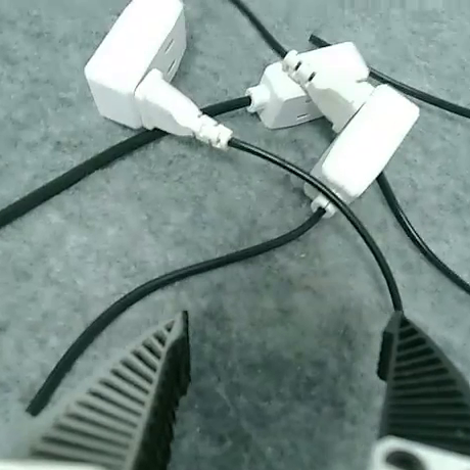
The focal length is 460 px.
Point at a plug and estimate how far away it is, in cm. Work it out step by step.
Location: (174, 110)
Edge pixels: (138, 87), (204, 142)
Size in pixels = √((204 − 138)² + (142 − 87)²) = 86 px
Actual size ≈ 3.2 cm
Distance = focal length × actual size / size in pixels = 460 × 3.2 / 86 = 17.1 cm
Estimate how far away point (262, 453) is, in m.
0.156
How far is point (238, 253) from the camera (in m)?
0.180
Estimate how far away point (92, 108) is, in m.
0.198
